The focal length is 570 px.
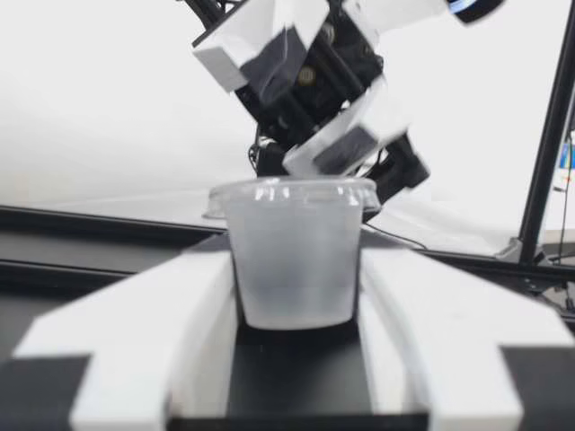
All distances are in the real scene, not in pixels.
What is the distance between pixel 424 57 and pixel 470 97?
3.17 inches

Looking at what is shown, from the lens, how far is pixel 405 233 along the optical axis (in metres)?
0.817

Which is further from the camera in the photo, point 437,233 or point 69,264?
point 437,233

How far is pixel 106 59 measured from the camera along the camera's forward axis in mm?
774

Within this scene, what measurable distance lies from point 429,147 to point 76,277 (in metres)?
0.481

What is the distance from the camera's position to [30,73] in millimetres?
763

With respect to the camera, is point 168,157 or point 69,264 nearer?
point 69,264

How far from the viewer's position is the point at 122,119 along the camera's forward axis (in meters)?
0.806

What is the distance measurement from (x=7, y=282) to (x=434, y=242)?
528 mm

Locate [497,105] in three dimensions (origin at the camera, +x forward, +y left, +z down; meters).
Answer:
(0.753, -0.252, -0.141)

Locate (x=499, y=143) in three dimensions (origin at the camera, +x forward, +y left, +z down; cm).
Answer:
(76.6, -25.9, -9.3)

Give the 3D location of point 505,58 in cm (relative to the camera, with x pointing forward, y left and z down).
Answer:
(73.6, -25.7, -19.8)

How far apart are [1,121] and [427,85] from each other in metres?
0.574

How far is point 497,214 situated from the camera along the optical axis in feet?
2.596

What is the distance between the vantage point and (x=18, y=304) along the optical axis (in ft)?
1.681

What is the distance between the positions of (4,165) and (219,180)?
0.296m

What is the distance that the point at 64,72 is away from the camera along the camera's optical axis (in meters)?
0.771

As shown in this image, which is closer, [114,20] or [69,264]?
[69,264]

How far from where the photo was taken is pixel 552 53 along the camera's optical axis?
724 mm

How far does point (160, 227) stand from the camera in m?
0.720

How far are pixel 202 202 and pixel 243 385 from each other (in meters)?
0.459
